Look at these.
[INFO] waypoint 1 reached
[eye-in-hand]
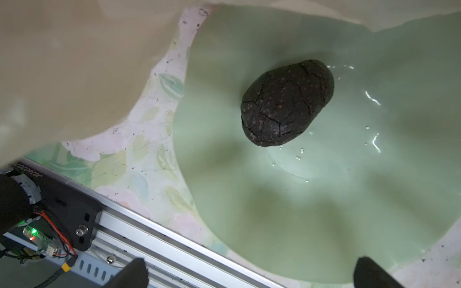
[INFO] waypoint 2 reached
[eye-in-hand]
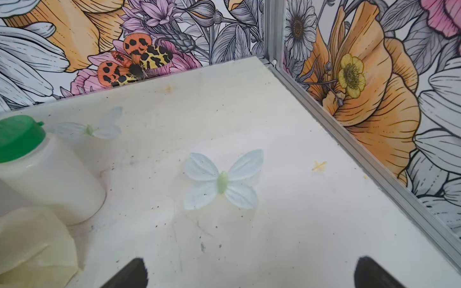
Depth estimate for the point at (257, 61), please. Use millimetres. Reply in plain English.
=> 473mm.
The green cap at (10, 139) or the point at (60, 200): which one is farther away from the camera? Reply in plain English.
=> The point at (60, 200) is the farther one.
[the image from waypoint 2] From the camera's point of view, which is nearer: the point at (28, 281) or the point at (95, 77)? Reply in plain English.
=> The point at (28, 281) is nearer.
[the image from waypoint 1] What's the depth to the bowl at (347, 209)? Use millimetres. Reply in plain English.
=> Around 194mm.
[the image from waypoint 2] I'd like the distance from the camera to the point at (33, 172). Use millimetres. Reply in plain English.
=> About 198mm.
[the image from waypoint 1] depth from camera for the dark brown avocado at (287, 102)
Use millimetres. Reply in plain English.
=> Its depth is about 150mm.
